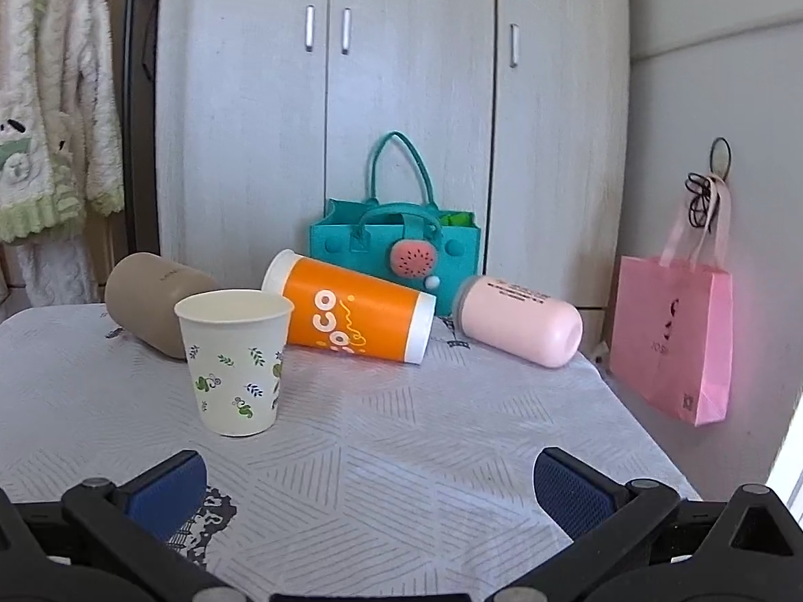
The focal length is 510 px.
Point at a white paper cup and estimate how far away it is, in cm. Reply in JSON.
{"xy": [234, 332], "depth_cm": 27.9}
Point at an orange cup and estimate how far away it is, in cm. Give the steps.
Location: (345, 310)
Endpoints: (262, 288), (428, 339)
Size in pixels = √((428 − 262)² + (339 − 288)²) = 174 px
Physical size ≈ 13.8 cm
Distance = focal length × physical size / size in pixels = 510 × 13.8 / 174 = 40.4 cm
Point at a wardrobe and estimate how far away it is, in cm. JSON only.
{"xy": [336, 5], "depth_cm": 86.0}
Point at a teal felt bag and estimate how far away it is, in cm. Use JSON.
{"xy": [416, 245], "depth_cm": 83.5}
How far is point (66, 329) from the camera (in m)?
0.46
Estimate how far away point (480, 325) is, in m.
0.45
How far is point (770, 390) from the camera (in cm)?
60.9
